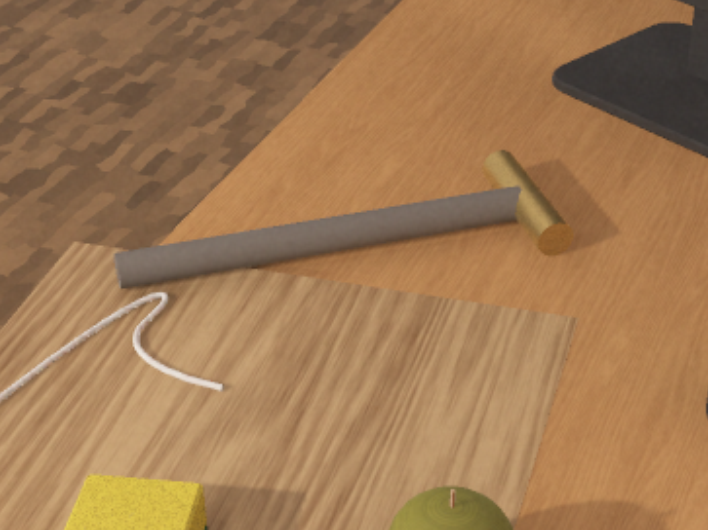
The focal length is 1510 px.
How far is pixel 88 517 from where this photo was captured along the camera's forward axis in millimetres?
796

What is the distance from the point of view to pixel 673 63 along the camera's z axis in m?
1.301

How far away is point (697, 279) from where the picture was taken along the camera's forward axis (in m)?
1.041

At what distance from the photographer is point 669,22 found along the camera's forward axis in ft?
4.496

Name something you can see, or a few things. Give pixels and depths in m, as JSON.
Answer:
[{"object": "hammer", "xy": [359, 230], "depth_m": 1.063}]
